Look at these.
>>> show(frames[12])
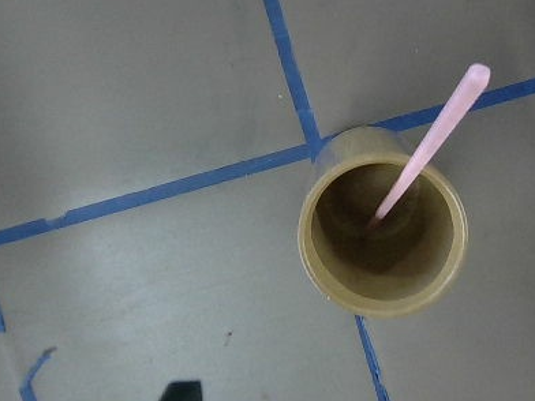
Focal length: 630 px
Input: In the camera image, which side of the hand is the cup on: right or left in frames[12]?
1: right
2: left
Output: 1: right
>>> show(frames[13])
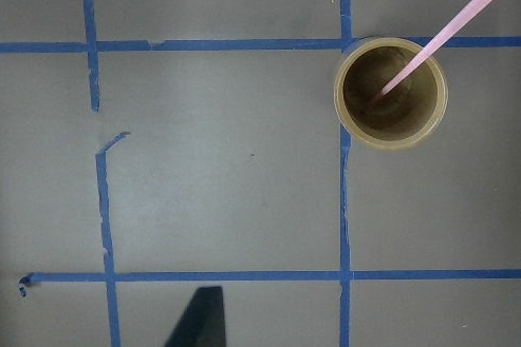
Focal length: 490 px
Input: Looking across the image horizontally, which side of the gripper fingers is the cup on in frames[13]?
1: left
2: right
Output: 2: right
